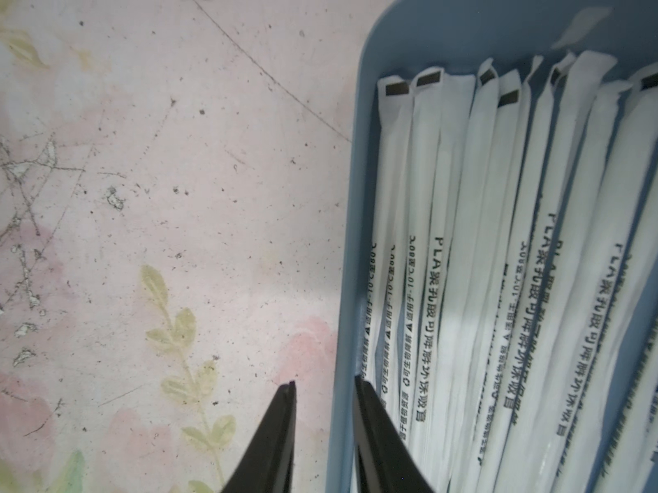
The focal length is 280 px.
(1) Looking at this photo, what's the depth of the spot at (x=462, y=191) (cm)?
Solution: 13.1 cm.
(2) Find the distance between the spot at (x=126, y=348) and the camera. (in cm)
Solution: 17.1 cm.
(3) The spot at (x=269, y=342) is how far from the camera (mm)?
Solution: 162 mm.
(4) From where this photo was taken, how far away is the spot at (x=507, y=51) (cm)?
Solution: 11.6 cm.
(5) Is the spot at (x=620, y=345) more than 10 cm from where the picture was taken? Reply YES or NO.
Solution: YES.
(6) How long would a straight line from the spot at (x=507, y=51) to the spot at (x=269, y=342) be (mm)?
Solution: 174 mm.
